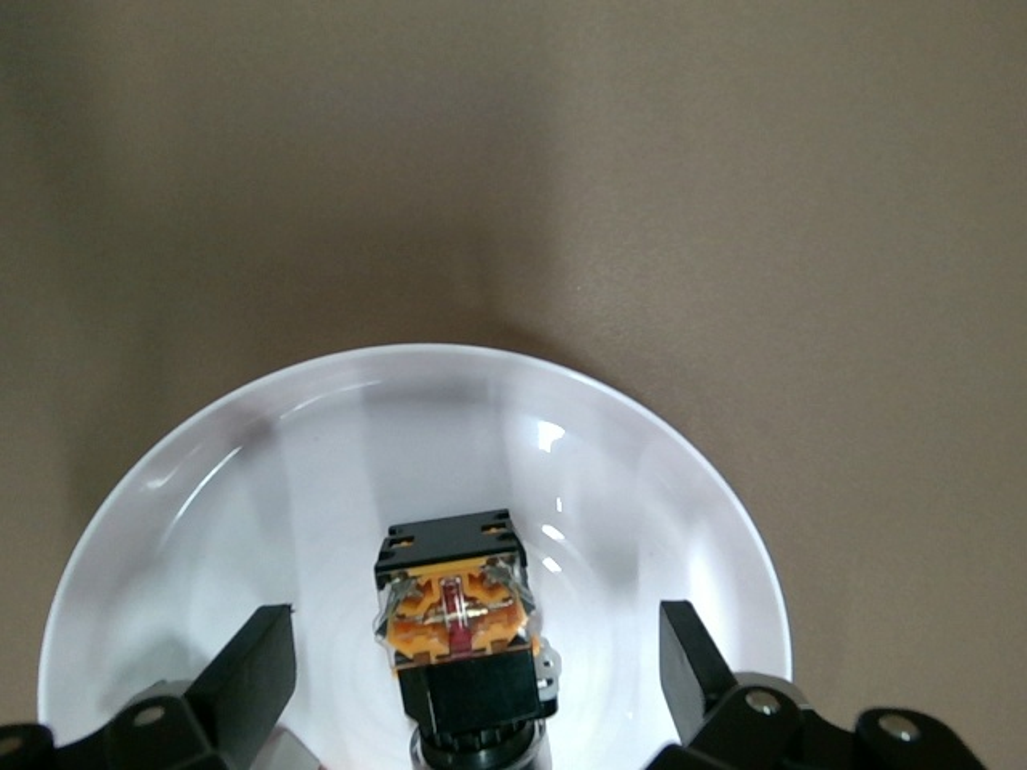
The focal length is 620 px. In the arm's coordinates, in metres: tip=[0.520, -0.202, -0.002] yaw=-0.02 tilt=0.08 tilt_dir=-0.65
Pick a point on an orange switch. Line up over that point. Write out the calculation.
Orange switch: pixel (461, 634)
Spot straight below the gripper: (476, 613)
Gap right in the picture: about -0.003 m
Gap up in the picture: about 0.009 m, after correcting for the viewing angle (in raw pixels, the point is below the landing spot)
Picture right, in the arm's axes = (cos(yaw), sin(yaw)) = (cos(-0.02), sin(-0.02)) = (1.000, -0.020)
Picture up, in the arm's axes = (-sin(yaw), cos(yaw)) = (0.020, 1.000)
Move = gap right * picture right + gap up * picture up = -0.003 * (1.000, -0.020) + 0.009 * (0.020, 1.000) = (-0.003, 0.009) m
New position = tip + move = (0.520, -0.202) + (-0.003, 0.009) = (0.517, -0.193) m
Length of the move = sqrt((-0.003)^2 + 0.009^2) = 0.009 m
Lined up already (within 0.02 m)? 0.009 < 0.02, so yes
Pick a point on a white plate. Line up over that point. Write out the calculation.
White plate: pixel (211, 483)
Spot straight below the gripper: (476, 613)
Gap right in the picture: about -0.065 m
Gap up in the picture: about 0.038 m
Picture right, in the arm's axes = (cos(yaw), sin(yaw)) = (cos(-0.02), sin(-0.02)) = (1.000, -0.020)
Picture up, in the arm's axes = (-sin(yaw), cos(yaw)) = (0.020, 1.000)
Move = gap right * picture right + gap up * picture up = -0.065 * (1.000, -0.020) + 0.038 * (0.020, 1.000) = (-0.064, 0.039) m
New position = tip + move = (0.520, -0.202) + (-0.064, 0.039) = (0.456, -0.163) m
Length of the move = sqrt((-0.064)^2 + 0.039^2) = 0.075 m
Lined up already (within 0.02 m)? 0.075 >= 0.02, so no
